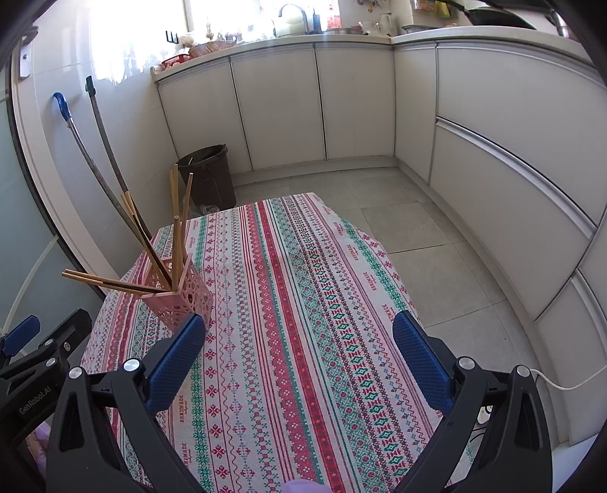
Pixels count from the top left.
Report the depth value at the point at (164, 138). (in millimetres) 947 millimetres
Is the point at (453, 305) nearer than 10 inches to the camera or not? no
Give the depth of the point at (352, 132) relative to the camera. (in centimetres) 110.2 centimetres
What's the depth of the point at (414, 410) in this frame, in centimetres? 20.1 centimetres
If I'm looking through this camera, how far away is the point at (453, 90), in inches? 20.9 inches
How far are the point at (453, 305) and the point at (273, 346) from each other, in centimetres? 56.0 centimetres
